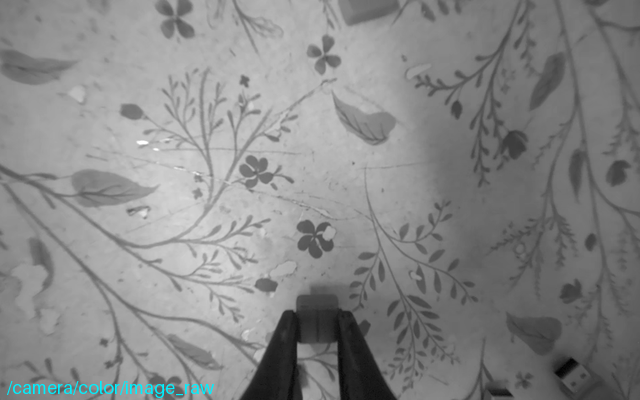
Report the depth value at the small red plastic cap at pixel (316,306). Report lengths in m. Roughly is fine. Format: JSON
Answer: {"estimate_m": 0.09}
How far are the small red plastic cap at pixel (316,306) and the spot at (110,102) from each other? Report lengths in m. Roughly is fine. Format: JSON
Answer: {"estimate_m": 0.11}
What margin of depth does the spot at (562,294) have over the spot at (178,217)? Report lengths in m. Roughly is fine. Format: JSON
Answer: {"estimate_m": 0.02}
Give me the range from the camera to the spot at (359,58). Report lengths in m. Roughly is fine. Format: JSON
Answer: {"estimate_m": 0.09}
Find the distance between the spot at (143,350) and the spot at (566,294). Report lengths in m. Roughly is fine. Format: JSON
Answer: {"estimate_m": 0.20}
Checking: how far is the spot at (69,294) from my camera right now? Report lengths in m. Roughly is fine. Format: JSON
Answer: {"estimate_m": 0.09}
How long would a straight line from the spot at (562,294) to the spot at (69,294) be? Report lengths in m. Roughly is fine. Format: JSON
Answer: {"estimate_m": 0.23}
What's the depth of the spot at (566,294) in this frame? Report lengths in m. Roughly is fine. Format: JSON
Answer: {"estimate_m": 0.11}
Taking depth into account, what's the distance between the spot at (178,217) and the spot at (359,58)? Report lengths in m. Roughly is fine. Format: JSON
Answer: {"estimate_m": 0.09}
